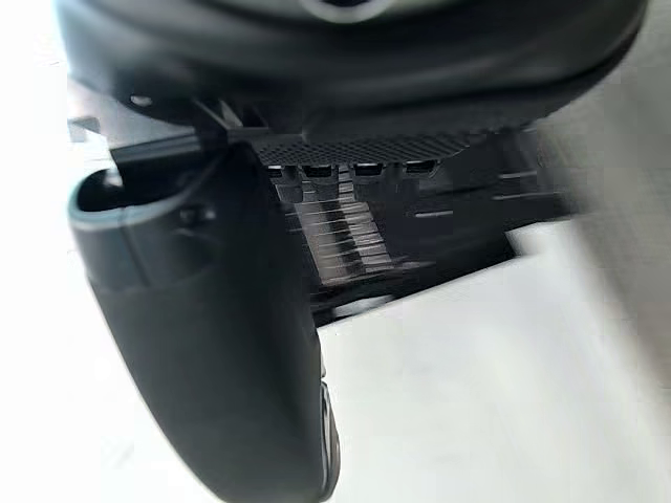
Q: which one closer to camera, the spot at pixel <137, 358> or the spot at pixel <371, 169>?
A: spot at pixel <137, 358>
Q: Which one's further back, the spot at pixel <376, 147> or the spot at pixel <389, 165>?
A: spot at pixel <389, 165>
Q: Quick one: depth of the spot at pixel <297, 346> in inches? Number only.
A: 2.5
